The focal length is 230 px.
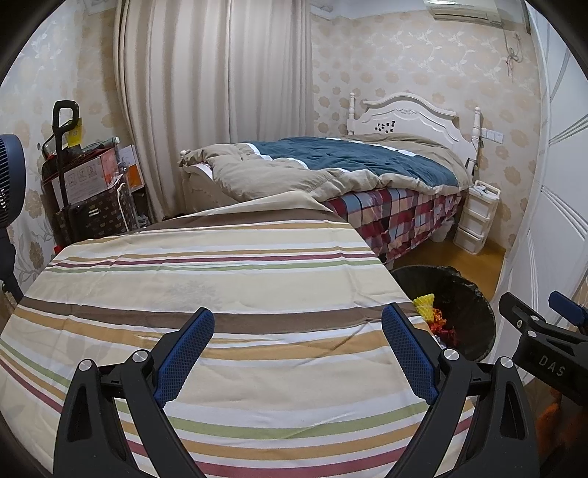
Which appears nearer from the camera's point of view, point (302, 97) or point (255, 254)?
point (255, 254)

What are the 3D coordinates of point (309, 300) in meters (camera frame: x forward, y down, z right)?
(0.281, 0.067, 0.018)

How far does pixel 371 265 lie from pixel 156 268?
0.357m

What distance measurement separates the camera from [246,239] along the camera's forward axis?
40.8 cm

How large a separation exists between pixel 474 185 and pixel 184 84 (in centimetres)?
264.9

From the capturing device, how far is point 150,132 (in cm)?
139.8

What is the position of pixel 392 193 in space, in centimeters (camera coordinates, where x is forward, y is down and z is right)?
(80.7, -20.9, 38.0)

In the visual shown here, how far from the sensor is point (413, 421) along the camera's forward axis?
0.138 meters

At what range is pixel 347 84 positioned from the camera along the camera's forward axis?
2191 millimetres

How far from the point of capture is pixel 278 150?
1170 millimetres

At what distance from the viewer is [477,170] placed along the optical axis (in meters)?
1.454

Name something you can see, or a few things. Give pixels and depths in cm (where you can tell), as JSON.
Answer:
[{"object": "striped tablecloth", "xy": [205, 272], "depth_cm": 32.6}, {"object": "cart", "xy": [84, 184]}, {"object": "fan", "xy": [10, 184]}]

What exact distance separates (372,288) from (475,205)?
174.2 centimetres

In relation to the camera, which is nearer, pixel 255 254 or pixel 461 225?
pixel 255 254

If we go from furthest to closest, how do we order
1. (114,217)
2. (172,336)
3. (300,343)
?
(114,217), (300,343), (172,336)

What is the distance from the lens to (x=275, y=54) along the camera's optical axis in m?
1.696

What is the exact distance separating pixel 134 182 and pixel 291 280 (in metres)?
1.704

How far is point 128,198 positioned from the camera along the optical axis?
3.906 feet
